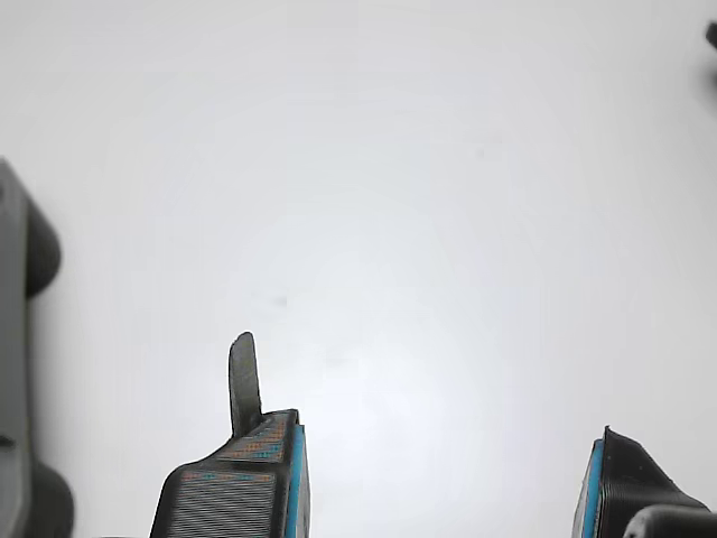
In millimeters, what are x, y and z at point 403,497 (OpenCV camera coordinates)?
(12, 79, 280)

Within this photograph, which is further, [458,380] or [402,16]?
[402,16]

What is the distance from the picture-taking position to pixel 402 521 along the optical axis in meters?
0.28

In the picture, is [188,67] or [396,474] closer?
[396,474]

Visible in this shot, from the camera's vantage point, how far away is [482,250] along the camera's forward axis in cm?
32.5

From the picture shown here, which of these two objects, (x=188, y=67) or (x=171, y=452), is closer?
(x=171, y=452)

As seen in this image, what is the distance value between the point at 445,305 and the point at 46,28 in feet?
0.93

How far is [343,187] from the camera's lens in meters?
0.34

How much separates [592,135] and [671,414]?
14.0cm

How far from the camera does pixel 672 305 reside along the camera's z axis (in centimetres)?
31.4

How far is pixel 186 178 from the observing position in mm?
341

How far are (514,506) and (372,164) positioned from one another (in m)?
0.16

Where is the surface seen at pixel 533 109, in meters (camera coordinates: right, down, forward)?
(0.079, -0.086, 0.359)

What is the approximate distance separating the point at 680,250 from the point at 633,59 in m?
0.12

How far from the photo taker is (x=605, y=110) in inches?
14.17

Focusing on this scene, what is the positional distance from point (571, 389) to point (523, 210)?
8.4 centimetres

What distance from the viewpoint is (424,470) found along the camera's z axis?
0.28m

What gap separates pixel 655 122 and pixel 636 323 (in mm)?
113

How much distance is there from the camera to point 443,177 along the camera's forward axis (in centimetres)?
34.1

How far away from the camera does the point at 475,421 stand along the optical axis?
0.29 meters

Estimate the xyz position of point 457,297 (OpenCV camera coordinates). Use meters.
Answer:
(0.035, 0.004, 0.316)
